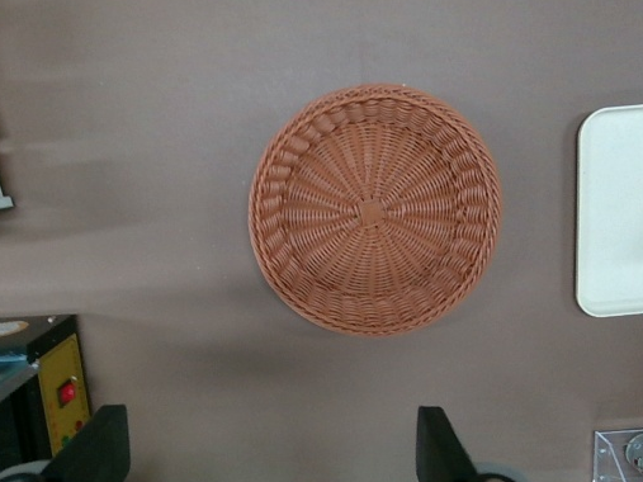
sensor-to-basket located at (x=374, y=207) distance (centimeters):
61
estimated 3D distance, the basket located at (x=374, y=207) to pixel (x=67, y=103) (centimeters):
40
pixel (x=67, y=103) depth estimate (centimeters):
60
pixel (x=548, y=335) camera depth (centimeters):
66
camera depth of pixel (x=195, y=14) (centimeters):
59
